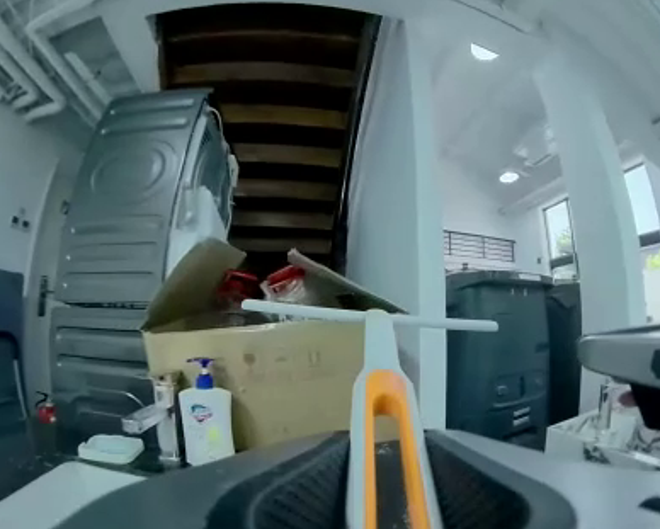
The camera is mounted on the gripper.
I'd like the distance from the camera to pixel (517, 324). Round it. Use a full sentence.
Looking through the camera, pixel (517, 324) is about 84 centimeters away.
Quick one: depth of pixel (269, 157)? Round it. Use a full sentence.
Pixel (269, 157) has a depth from the camera of 181 centimeters.
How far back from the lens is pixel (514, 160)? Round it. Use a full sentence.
The scene depth at pixel (514, 160) is 439 centimeters.
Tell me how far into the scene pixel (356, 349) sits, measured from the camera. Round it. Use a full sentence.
Pixel (356, 349) has a depth from the camera of 46 centimeters.
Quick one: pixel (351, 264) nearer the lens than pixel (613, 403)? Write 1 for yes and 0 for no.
0
